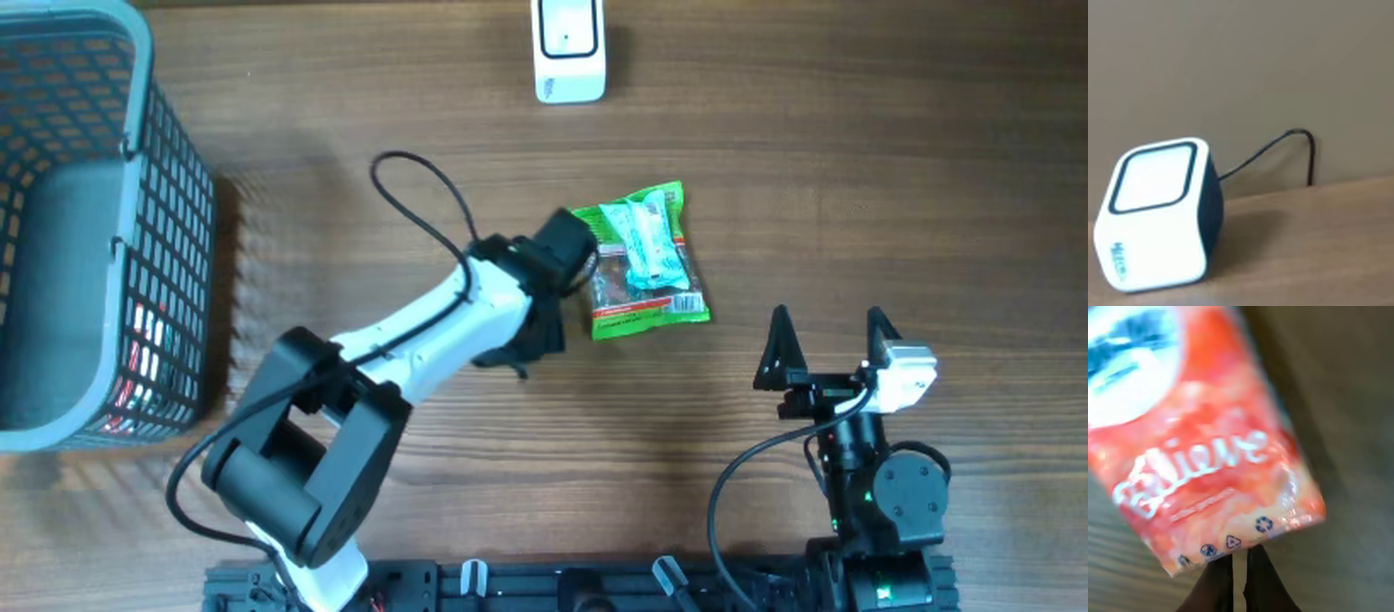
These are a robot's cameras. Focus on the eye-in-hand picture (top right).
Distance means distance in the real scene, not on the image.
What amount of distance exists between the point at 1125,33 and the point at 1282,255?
10.55 inches

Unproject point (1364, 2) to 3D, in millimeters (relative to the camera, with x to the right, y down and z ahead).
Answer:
(113, -137, 564)

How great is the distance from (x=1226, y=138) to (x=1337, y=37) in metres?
0.16

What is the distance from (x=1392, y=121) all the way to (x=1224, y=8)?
0.626 feet

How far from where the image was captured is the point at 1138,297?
534mm

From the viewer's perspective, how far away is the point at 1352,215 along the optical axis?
0.56 meters

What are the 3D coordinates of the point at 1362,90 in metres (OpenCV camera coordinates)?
(0.118, -0.060, 0.596)

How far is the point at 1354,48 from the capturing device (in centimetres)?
58.3

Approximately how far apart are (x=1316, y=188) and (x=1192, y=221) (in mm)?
168

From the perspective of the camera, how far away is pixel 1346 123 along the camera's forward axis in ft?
2.01

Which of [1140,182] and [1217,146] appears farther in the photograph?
[1217,146]

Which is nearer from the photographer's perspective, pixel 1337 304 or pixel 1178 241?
pixel 1337 304

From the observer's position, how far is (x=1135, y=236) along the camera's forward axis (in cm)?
52.5

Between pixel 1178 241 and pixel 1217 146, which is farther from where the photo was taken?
pixel 1217 146

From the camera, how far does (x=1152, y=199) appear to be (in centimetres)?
54.5

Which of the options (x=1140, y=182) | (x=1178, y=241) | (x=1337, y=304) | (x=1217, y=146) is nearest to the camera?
(x=1337, y=304)

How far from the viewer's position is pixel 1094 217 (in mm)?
734

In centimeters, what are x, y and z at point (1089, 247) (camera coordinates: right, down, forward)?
(-14.6, 9.6, 66.1)

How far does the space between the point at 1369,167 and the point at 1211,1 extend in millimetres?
221

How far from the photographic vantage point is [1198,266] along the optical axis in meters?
0.52

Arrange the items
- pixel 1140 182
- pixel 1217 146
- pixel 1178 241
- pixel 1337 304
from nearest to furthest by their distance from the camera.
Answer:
pixel 1337 304 → pixel 1178 241 → pixel 1140 182 → pixel 1217 146

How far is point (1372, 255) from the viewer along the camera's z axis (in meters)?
0.48

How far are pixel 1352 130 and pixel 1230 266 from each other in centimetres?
18.7
